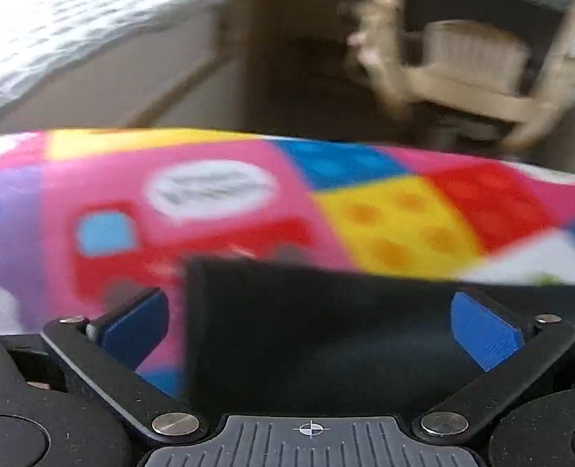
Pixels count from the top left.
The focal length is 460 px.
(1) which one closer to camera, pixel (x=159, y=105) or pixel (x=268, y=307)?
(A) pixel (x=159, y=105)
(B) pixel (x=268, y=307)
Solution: (B)
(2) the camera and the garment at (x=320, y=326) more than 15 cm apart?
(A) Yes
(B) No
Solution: (A)
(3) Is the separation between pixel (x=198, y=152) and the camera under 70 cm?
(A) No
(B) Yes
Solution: (B)
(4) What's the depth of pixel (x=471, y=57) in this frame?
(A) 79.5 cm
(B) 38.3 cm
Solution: (A)
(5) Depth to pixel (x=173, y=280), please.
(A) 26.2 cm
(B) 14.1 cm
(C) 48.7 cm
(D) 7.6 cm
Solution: (A)
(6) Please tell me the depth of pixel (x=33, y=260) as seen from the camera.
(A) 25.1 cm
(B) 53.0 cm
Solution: (A)
